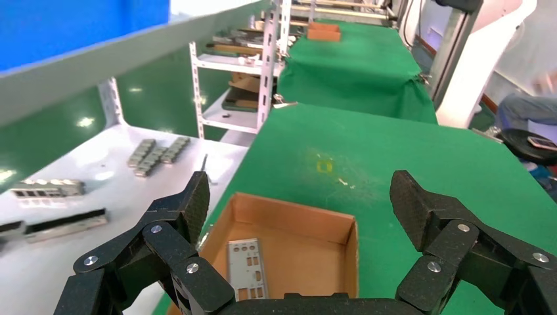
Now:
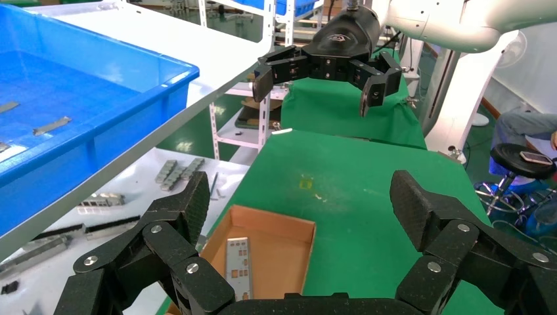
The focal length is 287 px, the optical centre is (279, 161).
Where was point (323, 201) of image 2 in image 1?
[350, 187]
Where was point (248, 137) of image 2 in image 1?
[238, 119]
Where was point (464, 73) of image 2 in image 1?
[473, 51]
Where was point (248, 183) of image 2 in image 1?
[250, 166]
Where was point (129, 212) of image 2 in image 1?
[91, 205]
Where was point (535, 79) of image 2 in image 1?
[531, 65]
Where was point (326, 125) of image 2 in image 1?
[328, 105]
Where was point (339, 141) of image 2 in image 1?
[355, 116]
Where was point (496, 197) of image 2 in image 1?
hidden
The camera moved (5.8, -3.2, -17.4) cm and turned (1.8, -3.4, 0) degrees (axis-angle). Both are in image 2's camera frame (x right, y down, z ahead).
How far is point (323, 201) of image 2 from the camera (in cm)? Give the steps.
In image 1: (350, 187)
Lens distortion: small
Corrected for the turn = (350, 187) rotated by (-1.8, 3.4, 0) degrees = (369, 197)
Parallax in x = 369 − 323 = 46 px
Pixels from centre = 369 − 279 = 90 px
Depth = (focal length × move right − pixels from centre × move ahead) ÷ parallax = (287 × 5.8 − 90 × (-17.4)) ÷ 46 = (1664.6 − (-1566)) ÷ 46 = 3230.6 ÷ 46 = 70.2 cm
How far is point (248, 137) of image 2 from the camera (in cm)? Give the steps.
In image 1: (238, 119)
Lens distortion: small
Corrected for the turn = (238, 119) rotated by (-1.8, 3.4, 0) degrees = (255, 128)
Parallax in y = 128 − 137 = -9 px, too small to triangulate
Depth by eye ≈ 184.4 cm
